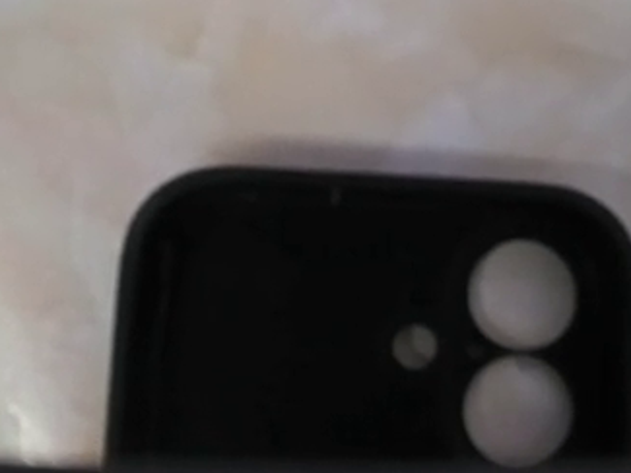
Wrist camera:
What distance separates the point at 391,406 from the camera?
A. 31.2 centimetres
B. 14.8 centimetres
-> B
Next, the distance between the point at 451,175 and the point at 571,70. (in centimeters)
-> 2.6 centimetres
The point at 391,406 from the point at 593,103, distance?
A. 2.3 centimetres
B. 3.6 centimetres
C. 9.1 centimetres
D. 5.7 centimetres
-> D
